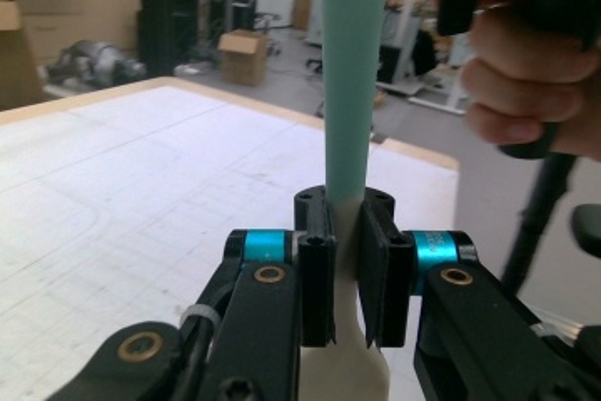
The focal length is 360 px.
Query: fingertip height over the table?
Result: The tips are 131 mm up.
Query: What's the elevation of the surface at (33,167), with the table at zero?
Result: Its height is 0 mm.
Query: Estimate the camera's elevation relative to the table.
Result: It's 195 mm up.
